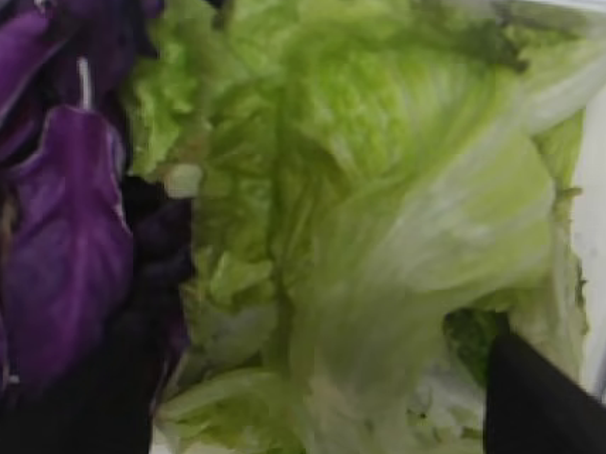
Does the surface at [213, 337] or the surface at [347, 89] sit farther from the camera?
The surface at [213, 337] is further.
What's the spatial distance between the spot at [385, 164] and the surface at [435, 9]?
About 29 mm.
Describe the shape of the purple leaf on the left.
It is elongated and curved, with wavy edges.
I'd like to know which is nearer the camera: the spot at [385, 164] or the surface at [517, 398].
The closer one is the surface at [517, 398].
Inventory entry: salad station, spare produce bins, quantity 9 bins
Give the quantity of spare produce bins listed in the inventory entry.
The entry lists 9 bins.
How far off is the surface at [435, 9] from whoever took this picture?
Maybe 122 mm.
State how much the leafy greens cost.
I can't tell the price from the photo.
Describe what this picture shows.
A close-up of crumpled light green lettuce leaves on a pale surface, with dark purple leaves beside them on the left.
